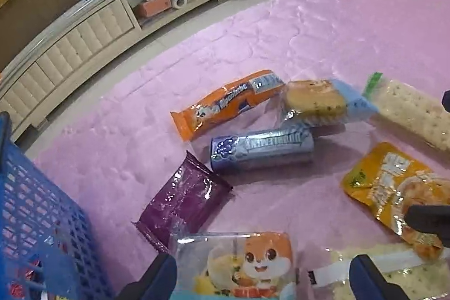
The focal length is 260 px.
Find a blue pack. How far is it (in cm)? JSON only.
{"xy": [232, 298], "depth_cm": 13.2}
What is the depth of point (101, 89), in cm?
107.8
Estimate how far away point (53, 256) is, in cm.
11.5
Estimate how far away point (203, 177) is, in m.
0.20
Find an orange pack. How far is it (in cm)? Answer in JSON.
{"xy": [239, 96], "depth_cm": 21.9}
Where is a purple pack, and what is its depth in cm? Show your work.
Pixel: (194, 190)
Endpoints: (151, 244), (210, 170)
Size in pixels = sqrt((210 - 151)^2 + (244 - 170)^2) = 95 px
Actual size: about 7.4 cm
Distance from the camera = focal length * actual size / size in pixels = 260 * 7.4 / 95 = 20.3 cm
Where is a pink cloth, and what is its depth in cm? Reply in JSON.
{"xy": [388, 21], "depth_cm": 28.1}
